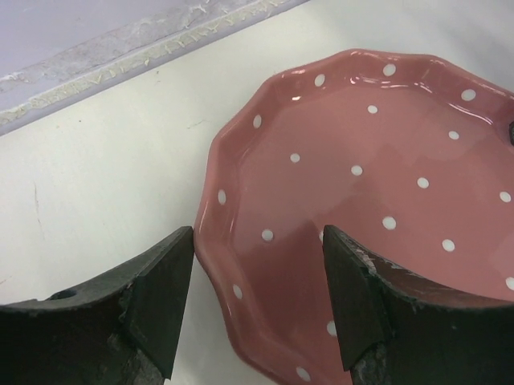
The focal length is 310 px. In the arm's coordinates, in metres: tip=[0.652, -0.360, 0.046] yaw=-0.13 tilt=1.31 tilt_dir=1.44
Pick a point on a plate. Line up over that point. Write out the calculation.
Plate: at (384, 146)
Where the gripper would land: (257, 235)
Offset right in the image ≈ 0.069 m
Offset up in the image ≈ 0.049 m
Image right, in the arm's axes = (cos(yaw), sin(yaw)) = (cos(-0.13), sin(-0.13)) = (0.992, -0.130)
Image up, in the arm's axes = (-sin(yaw), cos(yaw)) = (0.130, 0.992)
Move = offset right · image right + offset up · image up = 0.069 · (0.992, -0.130) + 0.049 · (0.130, 0.992) = (0.075, 0.040) m
Goal = tip + move = (0.652, -0.360) + (0.075, 0.040) = (0.727, -0.320) m
Length of the move = √(0.075² + 0.040²) = 0.085 m
Lined up before the move (within 0.02 m)? 0.085 ≥ 0.02, so no
